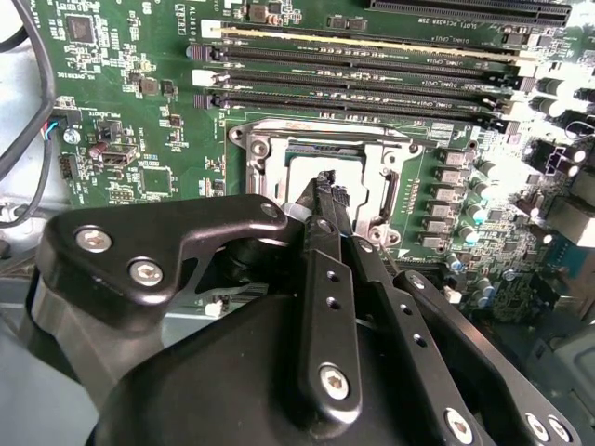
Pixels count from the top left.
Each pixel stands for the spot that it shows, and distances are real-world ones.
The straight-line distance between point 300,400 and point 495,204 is 196 mm.
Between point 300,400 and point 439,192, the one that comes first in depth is point 300,400.
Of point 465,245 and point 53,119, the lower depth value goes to point 53,119.
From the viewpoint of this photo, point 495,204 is 214 mm away.
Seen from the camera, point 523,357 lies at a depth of 226 mm.
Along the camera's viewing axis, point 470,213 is 212 mm out.
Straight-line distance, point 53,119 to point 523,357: 295 mm.
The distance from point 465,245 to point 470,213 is 25 mm.
